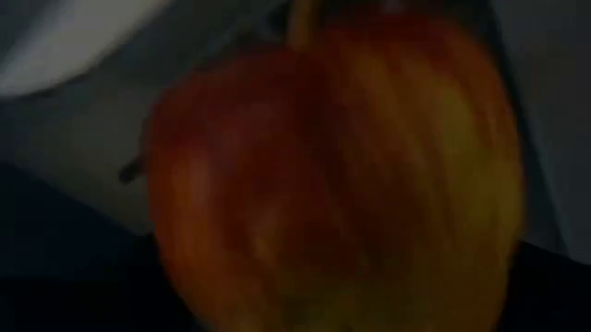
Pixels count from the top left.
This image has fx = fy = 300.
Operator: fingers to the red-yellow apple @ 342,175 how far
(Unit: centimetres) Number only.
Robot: 6.0
